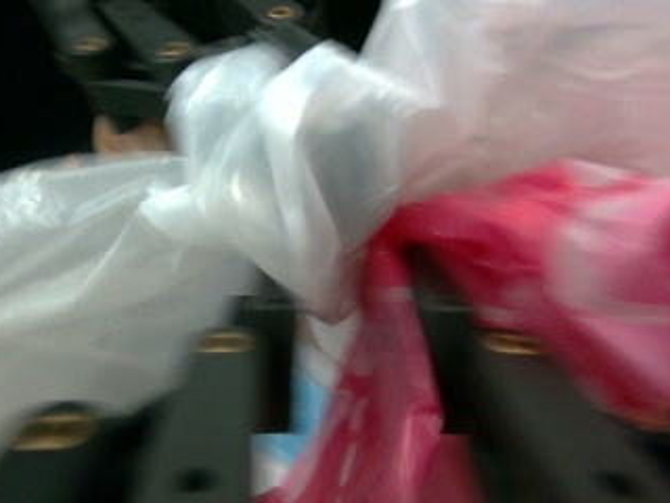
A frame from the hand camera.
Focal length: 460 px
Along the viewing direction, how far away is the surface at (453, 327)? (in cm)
around 7.3 cm

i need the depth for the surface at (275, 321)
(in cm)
around 7.6 cm

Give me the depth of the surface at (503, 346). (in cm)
around 6.9 cm

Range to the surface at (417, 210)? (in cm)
around 9.4 cm

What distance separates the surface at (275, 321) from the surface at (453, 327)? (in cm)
around 2.9 cm

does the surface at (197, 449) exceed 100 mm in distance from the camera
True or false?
false

